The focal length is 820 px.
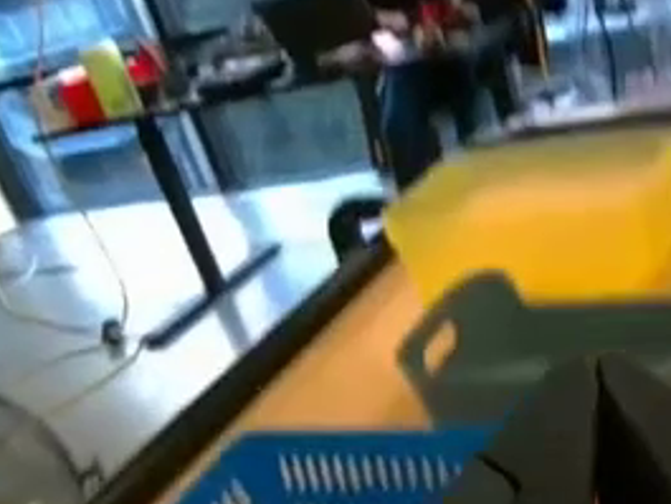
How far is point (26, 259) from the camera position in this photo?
15.060ft

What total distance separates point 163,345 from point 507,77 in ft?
4.972

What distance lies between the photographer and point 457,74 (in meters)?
2.518

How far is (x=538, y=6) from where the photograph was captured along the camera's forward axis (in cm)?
238.9

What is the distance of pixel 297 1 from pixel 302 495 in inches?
87.83

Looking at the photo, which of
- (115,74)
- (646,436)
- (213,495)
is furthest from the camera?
(115,74)

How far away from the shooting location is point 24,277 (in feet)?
14.231

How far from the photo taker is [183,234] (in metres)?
3.307

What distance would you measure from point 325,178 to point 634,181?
366.1 centimetres

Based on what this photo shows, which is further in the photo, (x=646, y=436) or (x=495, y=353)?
(x=495, y=353)

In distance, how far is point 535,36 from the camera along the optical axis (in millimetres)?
2435

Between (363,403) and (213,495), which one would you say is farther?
(363,403)

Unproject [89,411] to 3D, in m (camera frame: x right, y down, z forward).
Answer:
(-0.721, 0.485, 2.703)

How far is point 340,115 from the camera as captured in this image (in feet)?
13.203

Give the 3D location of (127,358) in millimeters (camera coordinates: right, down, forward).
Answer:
(-676, 359, 2982)

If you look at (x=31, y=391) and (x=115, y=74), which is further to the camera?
(x=31, y=391)

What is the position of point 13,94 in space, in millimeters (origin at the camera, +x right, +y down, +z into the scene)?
(-1619, -817, 4673)

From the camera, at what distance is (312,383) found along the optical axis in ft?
1.719

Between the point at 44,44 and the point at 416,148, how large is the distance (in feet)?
8.012

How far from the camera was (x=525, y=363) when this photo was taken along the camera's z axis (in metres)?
0.439

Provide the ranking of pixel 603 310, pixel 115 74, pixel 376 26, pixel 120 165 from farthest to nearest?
1. pixel 120 165
2. pixel 115 74
3. pixel 376 26
4. pixel 603 310

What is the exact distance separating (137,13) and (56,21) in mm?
462

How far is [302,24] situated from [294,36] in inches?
1.81
